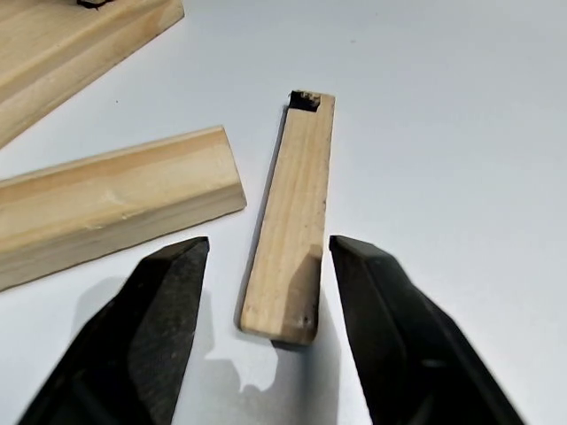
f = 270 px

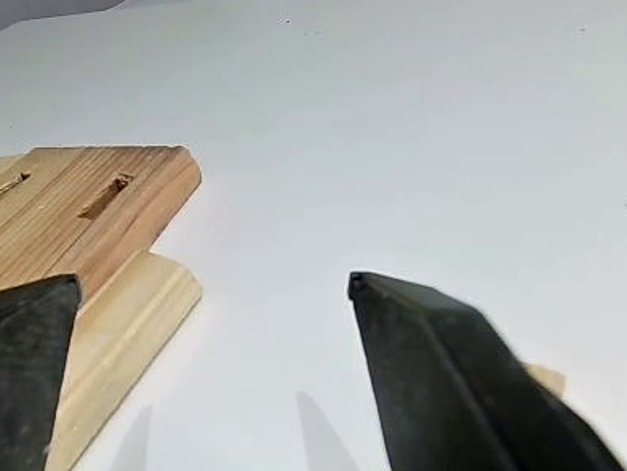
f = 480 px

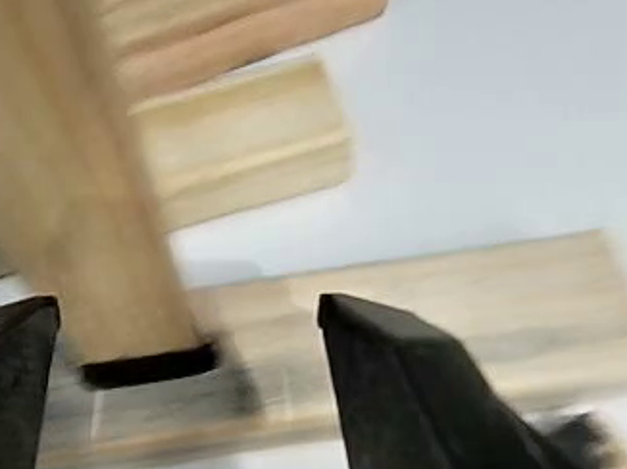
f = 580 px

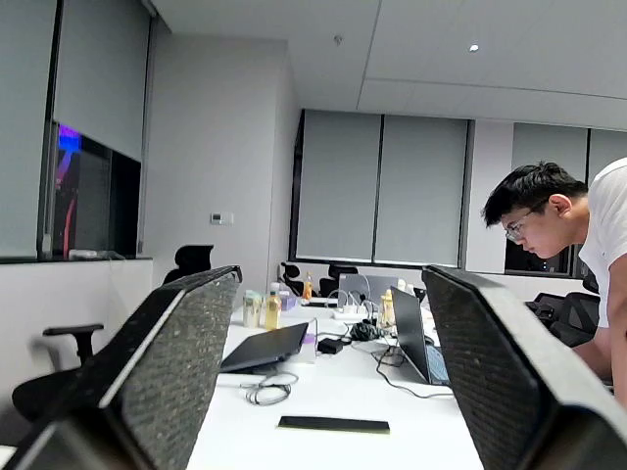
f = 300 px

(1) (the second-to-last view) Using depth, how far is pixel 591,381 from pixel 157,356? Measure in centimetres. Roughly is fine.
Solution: about 9cm
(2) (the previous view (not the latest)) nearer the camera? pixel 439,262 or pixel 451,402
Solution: pixel 451,402
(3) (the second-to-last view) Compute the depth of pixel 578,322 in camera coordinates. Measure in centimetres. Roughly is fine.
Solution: about 14cm
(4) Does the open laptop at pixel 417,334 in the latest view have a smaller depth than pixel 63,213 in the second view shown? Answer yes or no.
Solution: no
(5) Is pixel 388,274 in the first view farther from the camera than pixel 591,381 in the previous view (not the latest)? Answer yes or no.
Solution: no
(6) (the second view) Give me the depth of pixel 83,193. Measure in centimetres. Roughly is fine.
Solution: about 25cm
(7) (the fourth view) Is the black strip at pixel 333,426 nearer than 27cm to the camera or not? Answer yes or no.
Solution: no
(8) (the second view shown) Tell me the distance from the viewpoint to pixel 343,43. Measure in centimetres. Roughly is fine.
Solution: about 38cm
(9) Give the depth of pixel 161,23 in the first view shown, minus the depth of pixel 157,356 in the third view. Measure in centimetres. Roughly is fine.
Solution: 7cm
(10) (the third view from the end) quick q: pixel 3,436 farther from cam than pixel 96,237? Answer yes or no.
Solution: no
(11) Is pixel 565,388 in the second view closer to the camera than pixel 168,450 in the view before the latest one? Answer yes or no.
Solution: no
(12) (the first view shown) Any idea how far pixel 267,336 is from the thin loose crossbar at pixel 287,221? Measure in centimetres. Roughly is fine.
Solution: about 5cm
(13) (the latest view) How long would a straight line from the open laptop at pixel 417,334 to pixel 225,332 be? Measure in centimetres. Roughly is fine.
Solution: about 84cm
